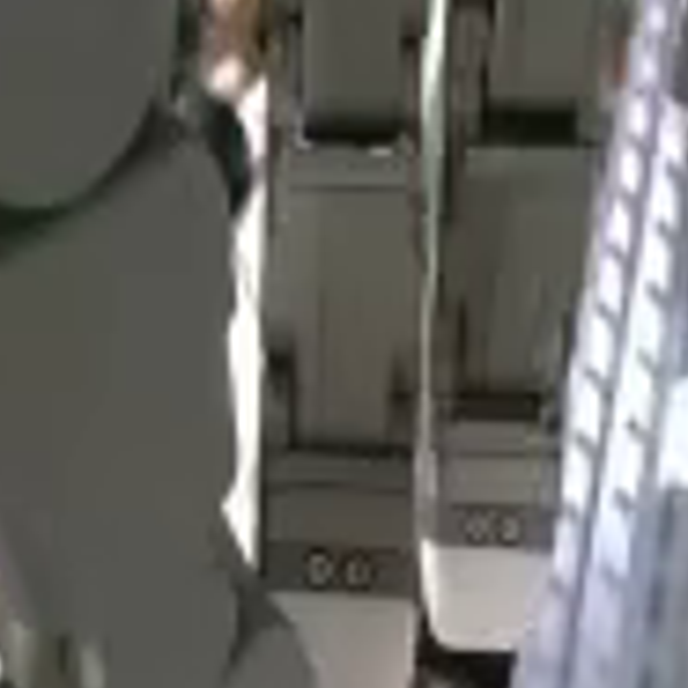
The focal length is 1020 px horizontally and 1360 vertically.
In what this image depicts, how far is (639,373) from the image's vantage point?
419 millimetres

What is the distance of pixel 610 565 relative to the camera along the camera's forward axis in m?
0.384

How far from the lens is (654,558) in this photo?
36.9cm

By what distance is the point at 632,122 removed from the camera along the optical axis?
49.2 centimetres

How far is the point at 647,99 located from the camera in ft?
1.615

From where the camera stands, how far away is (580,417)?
1.419 ft

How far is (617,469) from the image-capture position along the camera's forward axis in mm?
404
